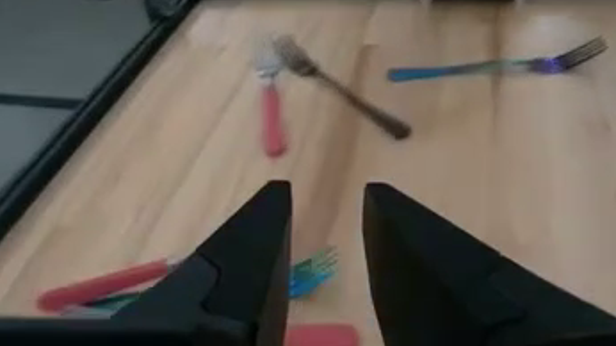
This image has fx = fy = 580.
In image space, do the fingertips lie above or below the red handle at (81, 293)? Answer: above
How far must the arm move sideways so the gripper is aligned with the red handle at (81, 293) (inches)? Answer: 6.1 in to the left
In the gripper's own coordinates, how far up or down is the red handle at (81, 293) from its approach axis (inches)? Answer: 8.0 in down
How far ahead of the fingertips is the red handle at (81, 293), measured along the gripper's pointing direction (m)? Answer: 0.242 m
